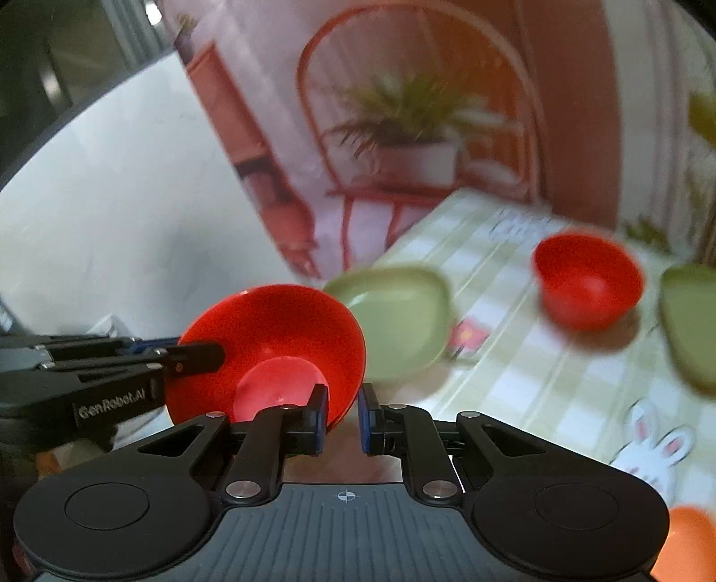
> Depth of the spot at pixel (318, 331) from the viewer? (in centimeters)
19.7
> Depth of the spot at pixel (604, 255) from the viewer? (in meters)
0.270
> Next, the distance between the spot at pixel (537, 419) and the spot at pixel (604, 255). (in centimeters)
18.7
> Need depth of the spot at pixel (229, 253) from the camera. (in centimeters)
107.9
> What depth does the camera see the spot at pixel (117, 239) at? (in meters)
0.908
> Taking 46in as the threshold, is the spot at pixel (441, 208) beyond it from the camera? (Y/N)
N
